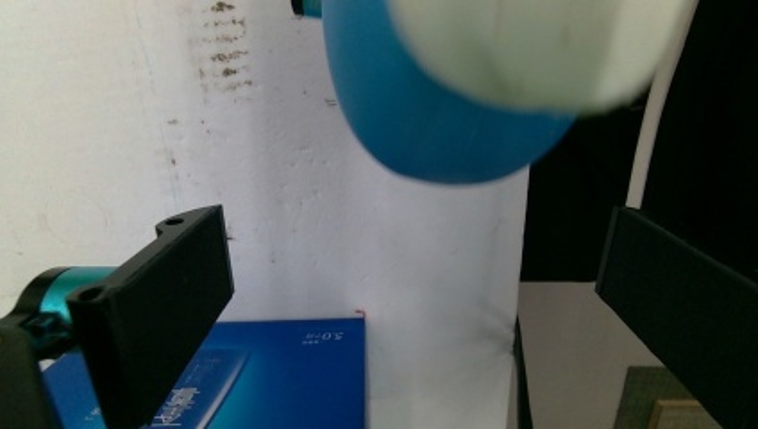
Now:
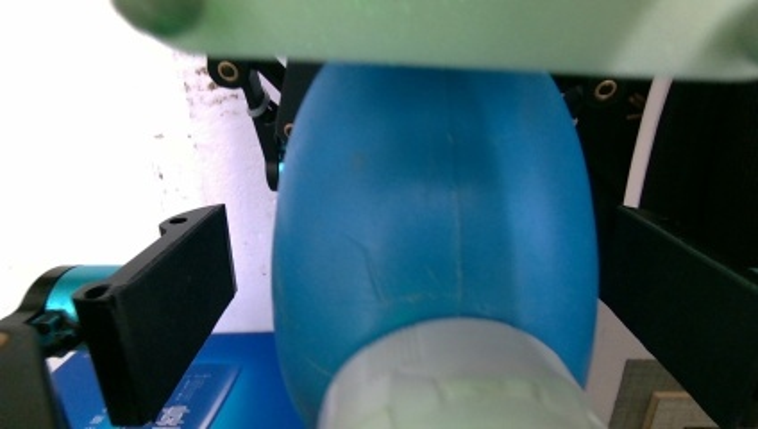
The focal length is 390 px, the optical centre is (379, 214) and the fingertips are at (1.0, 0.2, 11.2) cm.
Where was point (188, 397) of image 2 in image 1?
[198, 380]
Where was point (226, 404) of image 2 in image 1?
[235, 387]
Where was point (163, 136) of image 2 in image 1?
[176, 122]
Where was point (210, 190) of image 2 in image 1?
[222, 176]
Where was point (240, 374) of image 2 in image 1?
[249, 359]
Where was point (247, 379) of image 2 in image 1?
[256, 364]
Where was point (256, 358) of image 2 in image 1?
[265, 344]
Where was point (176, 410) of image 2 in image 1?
[186, 391]
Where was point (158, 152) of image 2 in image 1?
[170, 138]
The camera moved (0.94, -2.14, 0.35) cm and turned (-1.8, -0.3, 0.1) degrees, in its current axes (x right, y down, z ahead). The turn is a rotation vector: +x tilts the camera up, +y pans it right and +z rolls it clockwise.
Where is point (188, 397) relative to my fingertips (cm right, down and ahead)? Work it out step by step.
In image 1: (198, 380)
Lens distortion: small
With the camera's turn undone = (198, 380) rotated by (1.8, 0.3, -0.1) degrees = (203, 366)
Shift in y = 366 - 397 = -31 px
Pixels from centre = 366 - 214 = 152 px
Depth = (focal length × move down - pixels from centre × move ahead) / shift = (390 × (-2.14) - 152 × 0.35) / (-31) = (-834.6 - 53.2) / (-31) = -887.8 / (-31) = 28.6 cm
Right of the camera ≈ -14.2 cm
Down from the camera ≈ 13.6 cm
From the fingertips = (right, down, depth) - fingertips = (-14.2, 13.6, 28.6) - (1.0, 0.2, 11.2) = (-15.2, 13.4, 17.4) cm
Between the fingers? no
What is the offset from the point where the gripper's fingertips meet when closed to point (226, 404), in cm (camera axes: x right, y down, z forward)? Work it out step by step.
In image 1: (235, 387)
Lens distortion: small
With the camera's turn undone = (235, 387) rotated by (1.8, 0.3, -0.1) degrees = (239, 372)
Shift in y = 372 - 404 = -32 px
Pixels from centre = 372 - 214 = 158 px
Depth = (focal length × move down - pixels from centre × move ahead) / shift = (390 × (-2.14) - 158 × 0.35) / (-32) = (-834.6 - 55.3) / (-32) = -889.9 / (-32) = 27.8 cm
Right of the camera ≈ -11.0 cm
Down from the camera ≈ 13.7 cm
From the fingertips = (right, down, depth) - fingertips = (-11.0, 13.7, 27.8) - (1.0, 0.2, 11.2) = (-12.0, 13.5, 16.6) cm
Between the fingers? no
